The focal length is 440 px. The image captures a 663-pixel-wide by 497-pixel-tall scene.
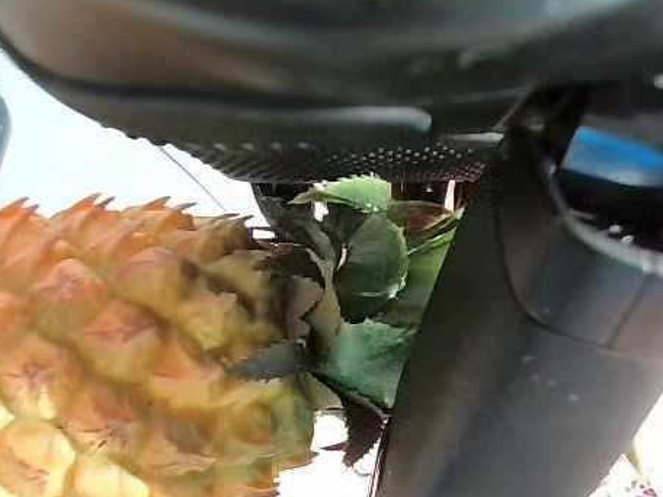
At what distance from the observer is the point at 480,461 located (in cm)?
6.2

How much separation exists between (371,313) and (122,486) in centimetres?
6.0

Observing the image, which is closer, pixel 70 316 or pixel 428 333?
pixel 428 333

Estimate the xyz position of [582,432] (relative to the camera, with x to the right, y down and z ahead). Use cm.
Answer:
(3.5, 2.6, 5.6)

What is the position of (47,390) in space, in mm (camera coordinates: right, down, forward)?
(-55, 28, 91)

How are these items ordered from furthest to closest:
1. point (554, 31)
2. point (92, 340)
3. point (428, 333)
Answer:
point (92, 340) > point (428, 333) > point (554, 31)

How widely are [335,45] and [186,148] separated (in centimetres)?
2.8

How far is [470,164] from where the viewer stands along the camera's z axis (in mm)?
67

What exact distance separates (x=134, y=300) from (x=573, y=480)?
0.09 meters

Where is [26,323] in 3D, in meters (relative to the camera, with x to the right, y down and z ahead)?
(-0.058, 0.015, 0.091)

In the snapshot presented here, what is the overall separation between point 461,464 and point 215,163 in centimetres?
6.0

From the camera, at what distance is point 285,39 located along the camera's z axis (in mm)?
50

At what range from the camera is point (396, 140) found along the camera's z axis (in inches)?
2.47

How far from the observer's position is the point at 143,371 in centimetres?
9.0

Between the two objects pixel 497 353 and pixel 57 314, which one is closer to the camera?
pixel 497 353

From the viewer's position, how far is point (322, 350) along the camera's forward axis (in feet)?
0.29

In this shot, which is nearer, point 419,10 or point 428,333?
point 419,10

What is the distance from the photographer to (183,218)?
0.10 m

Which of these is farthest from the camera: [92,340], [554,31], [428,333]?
[92,340]

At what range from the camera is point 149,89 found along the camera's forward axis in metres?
0.06

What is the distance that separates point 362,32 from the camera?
5.0cm

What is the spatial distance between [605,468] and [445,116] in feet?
0.19
